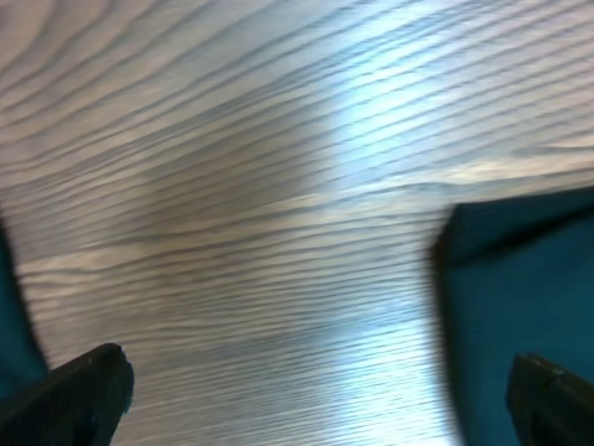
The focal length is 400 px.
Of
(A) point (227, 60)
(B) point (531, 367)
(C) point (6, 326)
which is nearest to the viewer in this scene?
(B) point (531, 367)

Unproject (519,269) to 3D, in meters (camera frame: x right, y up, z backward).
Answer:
(0.123, -0.026, -0.216)

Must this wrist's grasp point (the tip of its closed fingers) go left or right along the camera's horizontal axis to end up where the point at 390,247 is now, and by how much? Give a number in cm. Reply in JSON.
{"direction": "right", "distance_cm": 4.6}

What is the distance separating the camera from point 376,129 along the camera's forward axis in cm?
20.2

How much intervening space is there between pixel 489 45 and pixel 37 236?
0.25 meters

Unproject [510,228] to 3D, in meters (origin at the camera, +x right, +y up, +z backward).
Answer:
(0.116, -0.003, -0.211)

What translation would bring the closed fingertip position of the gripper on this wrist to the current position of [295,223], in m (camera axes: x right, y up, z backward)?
(-0.005, 0.034, -0.119)

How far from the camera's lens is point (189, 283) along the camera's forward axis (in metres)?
0.22

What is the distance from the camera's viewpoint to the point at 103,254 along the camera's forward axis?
0.723 ft

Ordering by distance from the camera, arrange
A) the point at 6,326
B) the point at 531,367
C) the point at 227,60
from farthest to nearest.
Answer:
the point at 6,326 > the point at 227,60 > the point at 531,367

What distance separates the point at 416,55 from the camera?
19.4 cm

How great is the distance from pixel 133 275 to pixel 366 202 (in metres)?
0.13

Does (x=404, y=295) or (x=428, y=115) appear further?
(x=404, y=295)

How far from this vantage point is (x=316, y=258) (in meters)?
0.22

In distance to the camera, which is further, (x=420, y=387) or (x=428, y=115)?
(x=420, y=387)

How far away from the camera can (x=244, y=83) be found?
0.654 feet

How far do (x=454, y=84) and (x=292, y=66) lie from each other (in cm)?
8.1

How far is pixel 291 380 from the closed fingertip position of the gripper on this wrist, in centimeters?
15.1

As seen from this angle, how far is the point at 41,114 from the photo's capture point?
205mm

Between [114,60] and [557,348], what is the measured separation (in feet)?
0.94

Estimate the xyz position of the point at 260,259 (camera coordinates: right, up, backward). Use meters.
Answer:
(-0.019, -0.020, -0.219)

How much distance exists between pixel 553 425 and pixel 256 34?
190mm

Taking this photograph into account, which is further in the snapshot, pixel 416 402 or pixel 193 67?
pixel 416 402

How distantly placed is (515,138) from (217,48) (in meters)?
0.16

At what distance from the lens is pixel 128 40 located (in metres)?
0.20

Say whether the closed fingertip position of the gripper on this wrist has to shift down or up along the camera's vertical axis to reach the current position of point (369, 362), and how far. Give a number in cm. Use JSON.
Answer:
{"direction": "down", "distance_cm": 4.7}

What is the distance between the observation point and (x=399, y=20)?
191 millimetres
